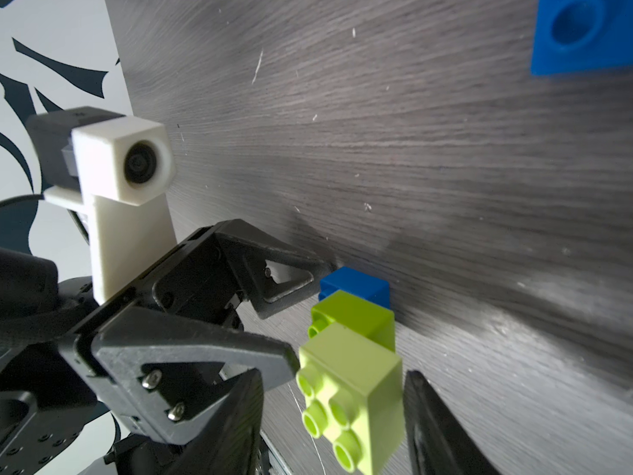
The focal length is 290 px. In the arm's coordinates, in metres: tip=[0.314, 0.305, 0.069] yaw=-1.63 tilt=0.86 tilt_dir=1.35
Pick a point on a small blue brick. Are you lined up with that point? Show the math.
Small blue brick: at (346, 278)
Going straight down, the gripper lands at: (342, 384)
Offset right in the image ~ -0.043 m
Offset up in the image ~ 0.001 m
Image right, in the arm's axes = (cos(yaw), sin(yaw)) = (cos(-1.63), sin(-1.63)) = (-0.059, -0.998)
Image up, in the arm's axes = (-sin(yaw), cos(yaw)) = (0.998, -0.059)
Move = offset right * image right + offset up * image up = -0.043 * (-0.059, -0.998) + 0.001 * (0.998, -0.059) = (0.004, 0.043) m
Target = tip + move = (0.314, 0.305) + (0.004, 0.043) = (0.318, 0.348) m
Length of the move = sqrt(0.004**2 + 0.043**2) = 0.043 m
Lined up (within 0.02 m)? 0.043 >= 0.02, so no
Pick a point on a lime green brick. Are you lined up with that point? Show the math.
Lime green brick: at (343, 309)
Going straight down, the gripper lands at: (342, 384)
Offset right in the image ~ -0.024 m
Offset up in the image ~ 0.004 m
Image right, in the arm's axes = (cos(yaw), sin(yaw)) = (cos(-1.63), sin(-1.63)) = (-0.059, -0.998)
Image up, in the arm's axes = (-sin(yaw), cos(yaw)) = (0.998, -0.059)
Move = offset right * image right + offset up * image up = -0.024 * (-0.059, -0.998) + 0.004 * (0.998, -0.059) = (0.005, 0.024) m
Target = tip + move = (0.314, 0.305) + (0.005, 0.024) = (0.319, 0.329) m
Length of the move = sqrt(0.005**2 + 0.024**2) = 0.025 m
Lined up (within 0.02 m)? 0.025 >= 0.02, so no
